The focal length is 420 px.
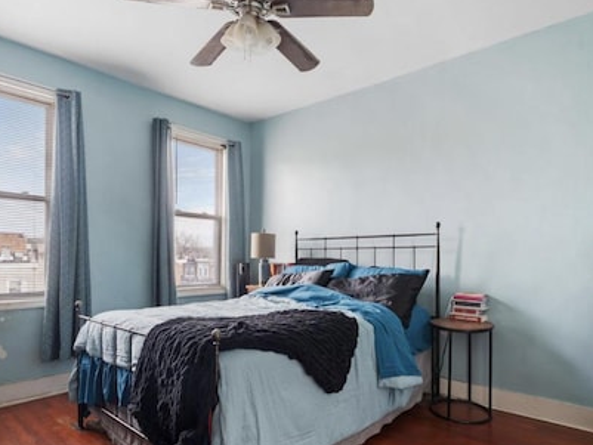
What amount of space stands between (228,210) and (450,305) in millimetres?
2660

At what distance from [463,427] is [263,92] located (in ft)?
11.2

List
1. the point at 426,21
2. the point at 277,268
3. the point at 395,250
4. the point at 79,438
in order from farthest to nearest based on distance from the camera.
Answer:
the point at 277,268 > the point at 395,250 > the point at 426,21 > the point at 79,438

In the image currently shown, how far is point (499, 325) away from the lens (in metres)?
3.07

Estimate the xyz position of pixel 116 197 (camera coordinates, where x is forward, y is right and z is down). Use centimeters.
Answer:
(389, -165, -22)

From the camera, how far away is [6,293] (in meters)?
3.29

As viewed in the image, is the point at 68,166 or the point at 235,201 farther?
the point at 235,201

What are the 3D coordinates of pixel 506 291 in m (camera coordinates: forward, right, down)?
(3.06, 1.57, 0.53)

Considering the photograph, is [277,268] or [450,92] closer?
[450,92]

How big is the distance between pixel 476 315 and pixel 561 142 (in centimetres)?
134

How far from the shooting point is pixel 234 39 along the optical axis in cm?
232

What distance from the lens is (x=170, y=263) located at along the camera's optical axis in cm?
411

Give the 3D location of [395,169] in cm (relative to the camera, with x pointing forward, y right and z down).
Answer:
(380, 90, -47)

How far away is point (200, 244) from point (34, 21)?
245 centimetres

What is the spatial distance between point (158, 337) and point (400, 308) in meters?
1.72

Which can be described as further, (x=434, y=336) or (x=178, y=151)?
(x=178, y=151)

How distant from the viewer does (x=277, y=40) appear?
237 centimetres

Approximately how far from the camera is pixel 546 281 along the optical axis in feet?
9.44

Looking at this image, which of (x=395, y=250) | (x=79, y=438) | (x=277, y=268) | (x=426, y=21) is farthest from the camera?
(x=277, y=268)

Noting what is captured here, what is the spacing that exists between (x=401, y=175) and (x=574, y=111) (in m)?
1.34

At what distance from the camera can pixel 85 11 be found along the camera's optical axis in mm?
2933

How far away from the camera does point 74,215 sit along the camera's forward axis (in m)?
3.47

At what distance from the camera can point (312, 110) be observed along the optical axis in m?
4.58
